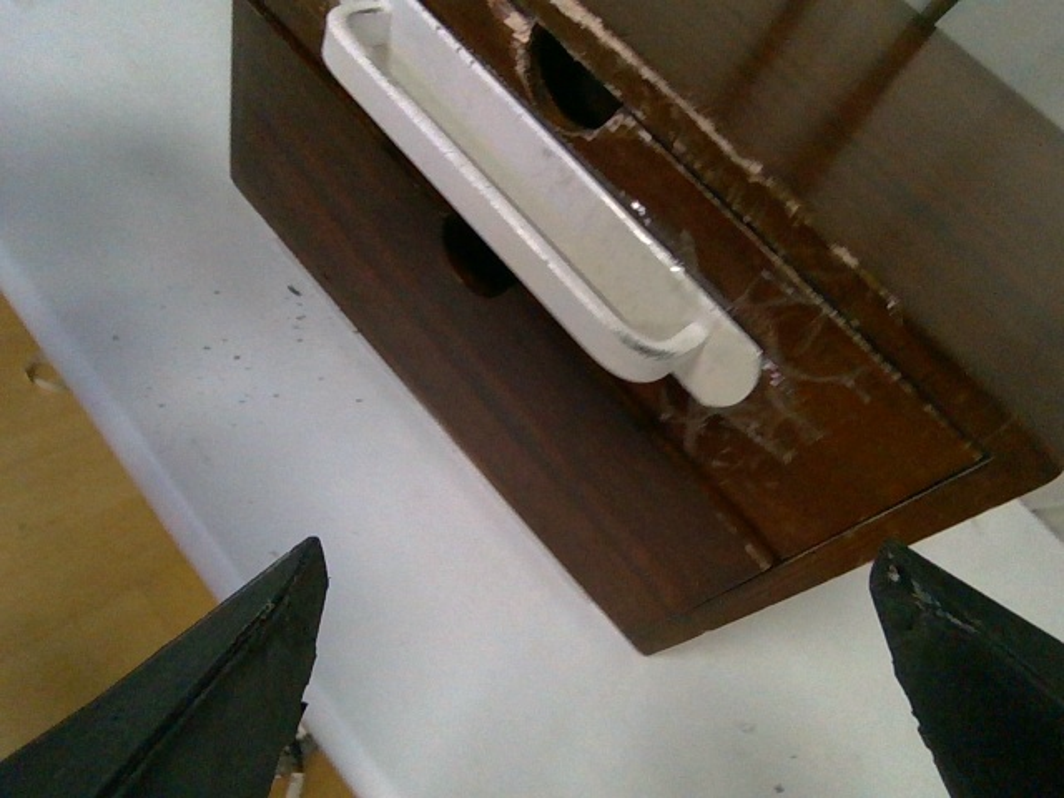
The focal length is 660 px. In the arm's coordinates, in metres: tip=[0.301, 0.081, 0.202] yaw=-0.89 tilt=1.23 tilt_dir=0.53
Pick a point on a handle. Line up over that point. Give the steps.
Handle: at (532, 200)
Spot straight below the gripper: (338, 780)
Offset right in the picture ≈ 0.007 m
Offset up in the picture ≈ 0.148 m
Picture right, in the arm's axes = (cos(yaw), sin(yaw)) = (cos(-0.89), sin(-0.89)) = (0.629, -0.777)
Picture up, in the arm's axes = (-sin(yaw), cos(yaw)) = (0.777, 0.629)
Move = offset right × picture right + offset up × picture up = 0.007 × (0.629, -0.777) + 0.148 × (0.777, 0.629) = (0.119, 0.088) m
New position = tip + move = (0.301, 0.081) + (0.119, 0.088) = (0.420, 0.169) m
Distance to move = √(0.119² + 0.088²) = 0.148 m
Lined up already (within 0.02 m)? 0.148 ≥ 0.02, so no
